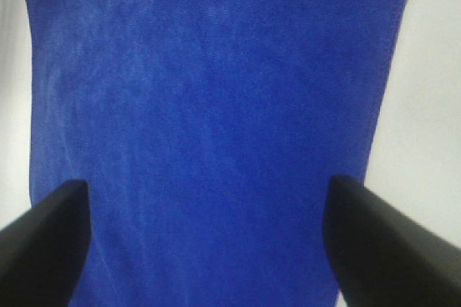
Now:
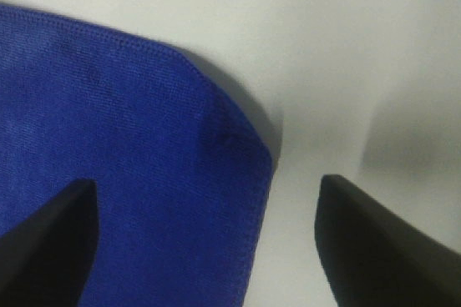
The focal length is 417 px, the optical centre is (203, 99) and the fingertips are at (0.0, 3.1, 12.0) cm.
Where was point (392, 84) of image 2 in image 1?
out of view
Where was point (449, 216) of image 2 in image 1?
out of view
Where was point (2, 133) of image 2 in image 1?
[204, 16]
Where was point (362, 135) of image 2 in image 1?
out of view
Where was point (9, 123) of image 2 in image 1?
[209, 8]
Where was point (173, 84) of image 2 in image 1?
out of view
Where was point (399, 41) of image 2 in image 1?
out of view
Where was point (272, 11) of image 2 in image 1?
out of view
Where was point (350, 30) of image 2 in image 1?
out of view
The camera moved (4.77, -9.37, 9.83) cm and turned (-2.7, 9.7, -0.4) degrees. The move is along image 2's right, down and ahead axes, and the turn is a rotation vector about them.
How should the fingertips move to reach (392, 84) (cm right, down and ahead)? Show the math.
In image 1: out of view, so can't triangulate
Depth by eye ≈ 13.7 cm
Right of the camera = (x − centre x) × depth ÷ focal length = (392 − 203) × 13.7 ÷ 417 = 6.2 cm
Down from the camera = (y − centre y) × depth ÷ focal length = (84 − 99) × 13.7 ÷ 417 = -0.5 cm
Offset = (right, down, depth) − fingertips = (6.2, -0.5, 13.7) − (0.0, 3.1, 12.0) = (6.2, -3.6, 1.7) cm
Would closing now pinch that exact spot? no
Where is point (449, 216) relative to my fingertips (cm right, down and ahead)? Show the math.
In image 1: out of view, so can't triangulate
Depth by eye ≈ 13.5 cm
Right of the camera = (x − centre x) × depth ÷ focal length = (449 − 203) × 13.5 ÷ 417 = 8.0 cm
Down from the camera = (y − centre y) × depth ÷ focal length = (216 − 99) × 13.5 ÷ 417 = 3.8 cm
Offset = (right, down, depth) − fingertips = (8.0, 3.8, 13.5) − (0.0, 3.1, 12.0) = (8.0, 0.7, 1.5) cm
Would closing now pinch that exact spot? no
